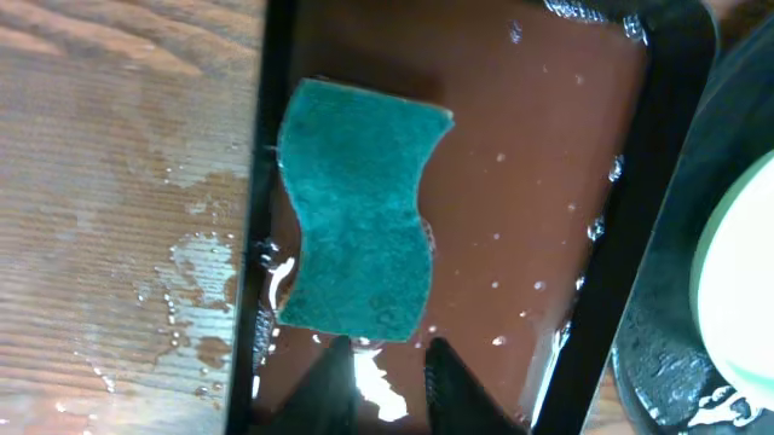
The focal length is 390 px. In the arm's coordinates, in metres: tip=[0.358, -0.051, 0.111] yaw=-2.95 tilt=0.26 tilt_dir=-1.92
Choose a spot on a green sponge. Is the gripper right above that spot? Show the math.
Green sponge: at (362, 224)
Spot straight below the gripper: (362, 245)
Gap right in the image ≈ 0.000 m
Gap up in the image ≈ 0.010 m
Image right, in the arm's axes = (cos(yaw), sin(yaw)) = (cos(-2.95), sin(-2.95)) = (-0.982, -0.190)
Image up, in the arm's axes = (-sin(yaw), cos(yaw)) = (0.190, -0.982)
Move = gap right × image right + gap up × image up = 0.000 × (-0.982, -0.190) + 0.010 × (0.190, -0.982) = (0.002, -0.010) m
Goal = tip + move = (0.358, -0.051) + (0.002, -0.010) = (0.360, -0.061) m
Distance to move = √(0.002² + (-0.010)²) = 0.010 m
Lined up (within 0.02 m)? 0.010 < 0.02, so yes
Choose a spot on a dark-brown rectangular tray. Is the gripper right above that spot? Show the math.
Dark-brown rectangular tray: at (520, 181)
Spot straight below the gripper: (362, 245)
Gap right in the image ≈ 0.085 m
Gap up in the image ≈ 0.025 m
Image right, in the arm's axes = (cos(yaw), sin(yaw)) = (cos(-2.95), sin(-2.95)) = (-0.982, -0.190)
Image up, in the arm's axes = (-sin(yaw), cos(yaw)) = (0.190, -0.982)
Move = gap right × image right + gap up × image up = 0.085 × (-0.982, -0.190) + 0.025 × (0.190, -0.982) = (-0.079, -0.041) m
Goal = tip + move = (0.358, -0.051) + (-0.079, -0.041) = (0.279, -0.092) m
Distance to move = √((-0.079)² + (-0.041)²) = 0.089 m
Lined up (within 0.02 m)? 0.089 ≥ 0.02, so no
